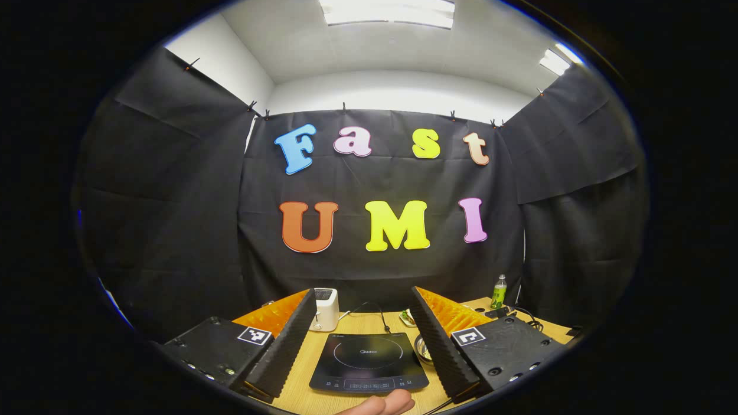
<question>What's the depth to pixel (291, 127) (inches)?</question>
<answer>41.0 inches.</answer>
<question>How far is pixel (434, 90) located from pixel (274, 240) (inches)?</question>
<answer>70.5 inches.</answer>
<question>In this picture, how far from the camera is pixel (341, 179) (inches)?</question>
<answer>38.8 inches.</answer>
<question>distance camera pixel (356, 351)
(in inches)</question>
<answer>15.5 inches.</answer>
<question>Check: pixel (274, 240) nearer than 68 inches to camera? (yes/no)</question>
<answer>Yes.</answer>
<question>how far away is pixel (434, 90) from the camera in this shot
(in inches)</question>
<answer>50.8 inches.</answer>
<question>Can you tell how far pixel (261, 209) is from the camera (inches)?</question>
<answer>35.8 inches.</answer>
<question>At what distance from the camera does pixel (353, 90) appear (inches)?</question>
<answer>59.6 inches.</answer>
